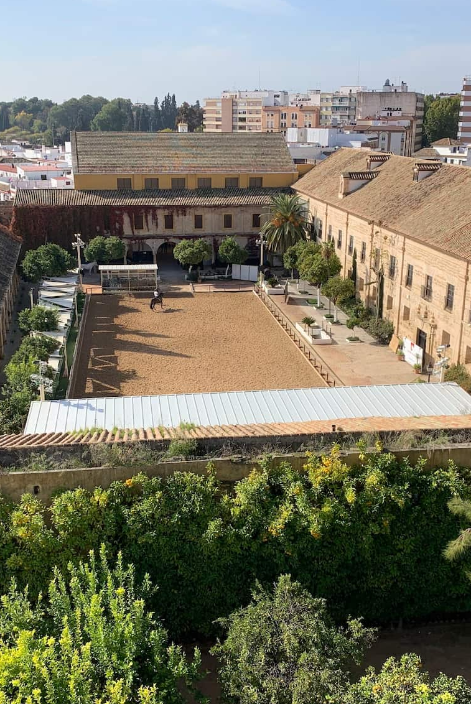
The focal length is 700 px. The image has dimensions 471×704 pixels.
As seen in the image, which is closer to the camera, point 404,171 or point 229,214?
point 404,171

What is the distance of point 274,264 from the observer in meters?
55.6

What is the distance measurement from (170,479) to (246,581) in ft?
9.17

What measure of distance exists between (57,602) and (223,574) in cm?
408

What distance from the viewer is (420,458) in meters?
16.6

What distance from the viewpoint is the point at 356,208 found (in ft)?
140

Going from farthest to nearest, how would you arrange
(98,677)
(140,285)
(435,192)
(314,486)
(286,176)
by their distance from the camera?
(286,176)
(140,285)
(435,192)
(314,486)
(98,677)

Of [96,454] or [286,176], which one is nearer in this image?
[96,454]

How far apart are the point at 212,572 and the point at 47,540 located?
3580mm

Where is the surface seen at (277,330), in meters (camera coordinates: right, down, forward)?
(2.39, -1.23, 40.37)

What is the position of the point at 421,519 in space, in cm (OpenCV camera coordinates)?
(423, 382, 1600)

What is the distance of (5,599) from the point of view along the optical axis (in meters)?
12.4

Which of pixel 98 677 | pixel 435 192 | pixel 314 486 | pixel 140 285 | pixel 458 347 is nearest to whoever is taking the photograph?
pixel 98 677

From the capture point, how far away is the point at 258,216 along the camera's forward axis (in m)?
56.2

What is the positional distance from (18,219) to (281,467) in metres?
42.2

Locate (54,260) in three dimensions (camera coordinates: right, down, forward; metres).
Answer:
(-11.90, -6.03, 46.23)

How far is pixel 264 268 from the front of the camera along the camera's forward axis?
54.0 meters

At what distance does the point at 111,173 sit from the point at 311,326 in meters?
24.6

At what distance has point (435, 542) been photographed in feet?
52.8

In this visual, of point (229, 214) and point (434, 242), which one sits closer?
point (434, 242)

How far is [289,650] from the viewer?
12.4 metres

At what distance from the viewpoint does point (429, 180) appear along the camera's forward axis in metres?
38.7

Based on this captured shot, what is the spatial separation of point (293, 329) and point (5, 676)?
99.5ft
